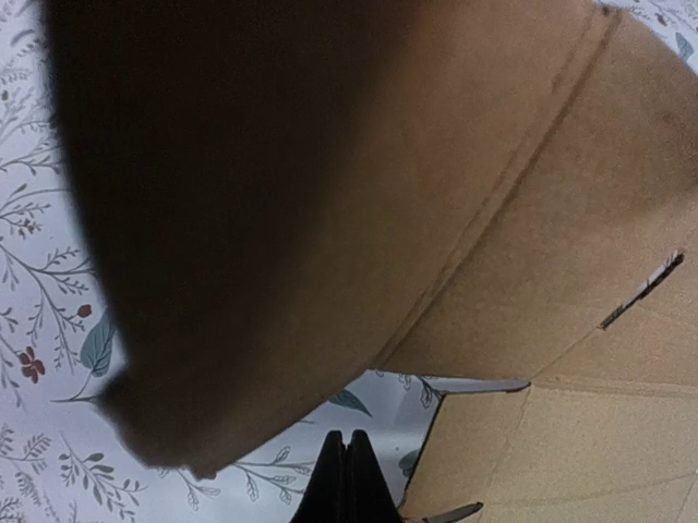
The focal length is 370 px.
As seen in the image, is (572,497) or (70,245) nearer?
(572,497)

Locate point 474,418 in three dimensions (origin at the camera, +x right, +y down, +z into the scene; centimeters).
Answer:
(5.1, 6.5, 13.2)

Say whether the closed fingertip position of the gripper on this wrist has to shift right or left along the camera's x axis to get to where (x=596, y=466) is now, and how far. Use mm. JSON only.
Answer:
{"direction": "right", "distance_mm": 110}

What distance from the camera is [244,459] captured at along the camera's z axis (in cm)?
13.1

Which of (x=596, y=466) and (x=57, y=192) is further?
(x=57, y=192)

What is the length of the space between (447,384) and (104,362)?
0.14 metres

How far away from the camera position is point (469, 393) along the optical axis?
0.13 meters

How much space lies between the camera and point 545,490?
11.9 cm

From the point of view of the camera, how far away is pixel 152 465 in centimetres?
13.0

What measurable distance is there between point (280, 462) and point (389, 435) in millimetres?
45

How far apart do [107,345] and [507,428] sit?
0.564 feet

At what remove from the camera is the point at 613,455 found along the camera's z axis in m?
0.12

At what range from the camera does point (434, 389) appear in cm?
13.4

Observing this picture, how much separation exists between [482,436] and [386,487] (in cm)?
8.5

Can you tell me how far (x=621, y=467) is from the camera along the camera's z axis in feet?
0.39

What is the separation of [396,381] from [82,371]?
13.8cm

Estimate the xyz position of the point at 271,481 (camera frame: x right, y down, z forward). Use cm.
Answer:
(-3.0, 9.1, 13.0)

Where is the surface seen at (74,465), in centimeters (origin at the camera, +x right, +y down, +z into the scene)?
(-13.2, 10.3, 12.8)

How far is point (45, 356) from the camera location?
133 mm

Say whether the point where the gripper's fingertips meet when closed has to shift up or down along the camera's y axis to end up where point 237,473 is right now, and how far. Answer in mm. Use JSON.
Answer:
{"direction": "down", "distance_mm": 37}

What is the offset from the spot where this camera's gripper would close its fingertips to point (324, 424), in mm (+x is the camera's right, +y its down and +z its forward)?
(-8, 12, 40)

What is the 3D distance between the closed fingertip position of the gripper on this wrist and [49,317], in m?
0.15

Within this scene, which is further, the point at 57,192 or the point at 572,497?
the point at 57,192

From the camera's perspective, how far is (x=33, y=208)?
13.9cm

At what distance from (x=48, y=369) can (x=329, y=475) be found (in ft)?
0.50
